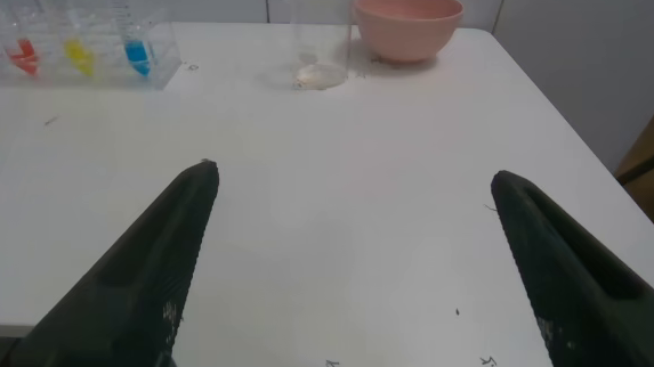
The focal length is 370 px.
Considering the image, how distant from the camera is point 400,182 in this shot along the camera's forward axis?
0.339 m

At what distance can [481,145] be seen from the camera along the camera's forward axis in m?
0.388

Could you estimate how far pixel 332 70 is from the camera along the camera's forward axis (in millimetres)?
476

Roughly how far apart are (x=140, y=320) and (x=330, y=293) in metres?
0.190

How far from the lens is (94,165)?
13.78 inches

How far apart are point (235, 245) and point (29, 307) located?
138 millimetres

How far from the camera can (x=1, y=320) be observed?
0.753 feet

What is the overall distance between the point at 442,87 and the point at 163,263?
468mm

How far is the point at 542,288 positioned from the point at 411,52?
1.493 feet

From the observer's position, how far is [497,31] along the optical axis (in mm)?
671

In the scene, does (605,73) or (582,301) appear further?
(605,73)

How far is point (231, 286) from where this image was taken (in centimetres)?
25.3

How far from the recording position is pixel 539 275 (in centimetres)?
9.3

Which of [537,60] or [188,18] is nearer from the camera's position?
[188,18]

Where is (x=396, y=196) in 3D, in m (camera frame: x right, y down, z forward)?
(0.061, 0.012, 0.325)

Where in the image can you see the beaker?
[317, 42]

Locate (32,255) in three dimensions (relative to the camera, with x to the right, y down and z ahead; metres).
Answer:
(-0.219, 0.054, 0.270)

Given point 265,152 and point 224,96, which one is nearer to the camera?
point 265,152
